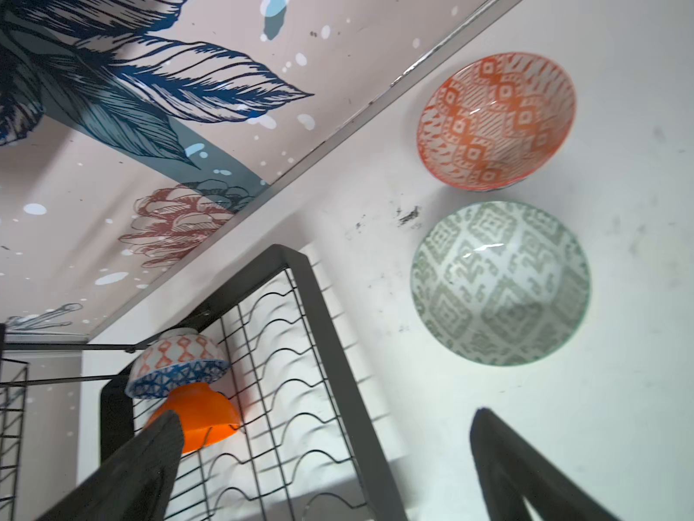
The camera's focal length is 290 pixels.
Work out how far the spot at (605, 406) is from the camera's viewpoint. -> 232 millimetres
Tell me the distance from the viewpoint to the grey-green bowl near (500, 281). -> 275 millimetres
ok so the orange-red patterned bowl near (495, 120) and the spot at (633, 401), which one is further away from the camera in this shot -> the orange-red patterned bowl near (495, 120)
